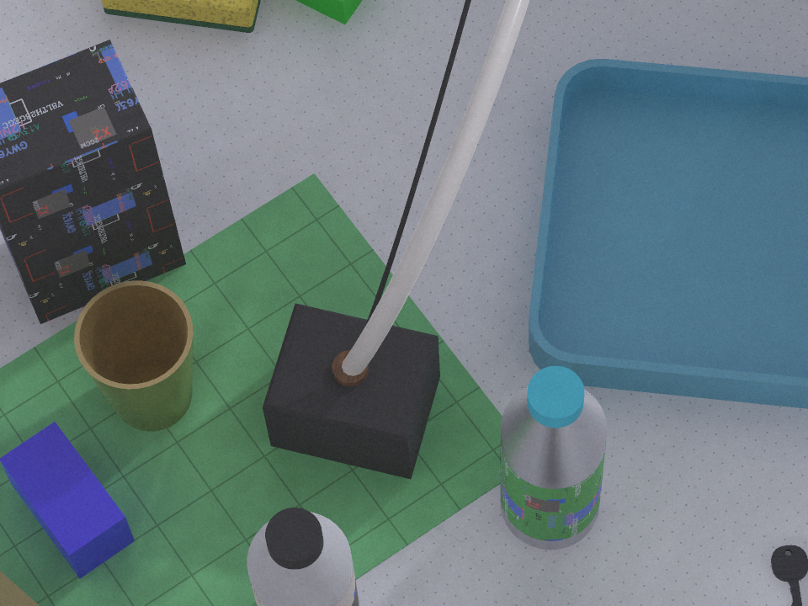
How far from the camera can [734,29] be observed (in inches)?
62.66

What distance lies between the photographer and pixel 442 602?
4.710 ft

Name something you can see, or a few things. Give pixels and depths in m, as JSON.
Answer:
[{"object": "box", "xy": [81, 183], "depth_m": 1.395}, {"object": "bottle", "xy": [552, 459], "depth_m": 1.334}]

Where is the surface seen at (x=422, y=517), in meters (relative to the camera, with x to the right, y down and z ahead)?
(0.011, 0.125, 1.457)

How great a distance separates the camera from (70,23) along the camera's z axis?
5.282ft

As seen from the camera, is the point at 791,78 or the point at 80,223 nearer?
the point at 80,223

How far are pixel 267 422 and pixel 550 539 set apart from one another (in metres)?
0.177

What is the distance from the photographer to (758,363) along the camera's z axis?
1.489 m

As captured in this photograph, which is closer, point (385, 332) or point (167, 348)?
point (385, 332)

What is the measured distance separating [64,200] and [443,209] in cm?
21.6

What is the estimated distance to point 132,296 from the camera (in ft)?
4.723

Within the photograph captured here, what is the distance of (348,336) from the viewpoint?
1.438 meters

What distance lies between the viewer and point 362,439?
1.428 meters

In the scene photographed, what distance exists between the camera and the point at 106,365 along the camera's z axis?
1.469 meters

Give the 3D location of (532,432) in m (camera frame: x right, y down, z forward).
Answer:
(0.068, 0.069, 1.328)

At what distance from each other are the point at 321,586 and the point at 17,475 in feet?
0.694

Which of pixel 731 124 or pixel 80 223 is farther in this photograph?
pixel 731 124

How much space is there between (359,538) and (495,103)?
11.87 inches
